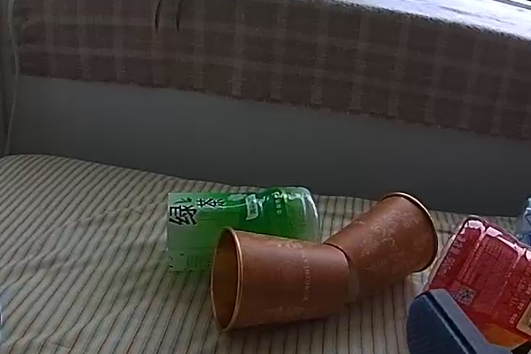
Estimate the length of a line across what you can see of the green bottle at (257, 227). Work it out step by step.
Actual span ≈ 11.5 cm
Endpoints: (167, 232), (319, 224)
Span in pixels = sqrt((319 - 167)^2 + (232 - 224)^2) = 152 px
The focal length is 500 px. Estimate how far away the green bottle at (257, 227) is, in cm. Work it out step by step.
Depth = focal length * actual span / span in pixels = 500 * 11.5 / 152 = 37.8 cm
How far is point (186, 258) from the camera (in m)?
0.368
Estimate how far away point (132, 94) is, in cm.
60.8
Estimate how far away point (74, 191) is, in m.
0.484
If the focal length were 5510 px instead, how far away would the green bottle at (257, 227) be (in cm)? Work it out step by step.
Depth = focal length * actual span / span in pixels = 5510 * 11.5 / 152 = 416.9 cm
